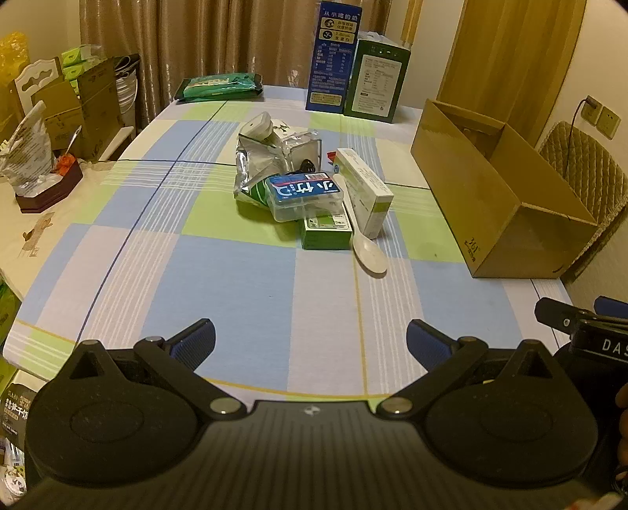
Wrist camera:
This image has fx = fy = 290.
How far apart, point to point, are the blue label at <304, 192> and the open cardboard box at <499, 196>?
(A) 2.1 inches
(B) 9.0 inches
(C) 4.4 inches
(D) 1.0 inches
B
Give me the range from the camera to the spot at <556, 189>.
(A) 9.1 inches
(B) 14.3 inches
B
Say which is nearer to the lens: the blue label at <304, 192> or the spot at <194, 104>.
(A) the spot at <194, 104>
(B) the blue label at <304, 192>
B
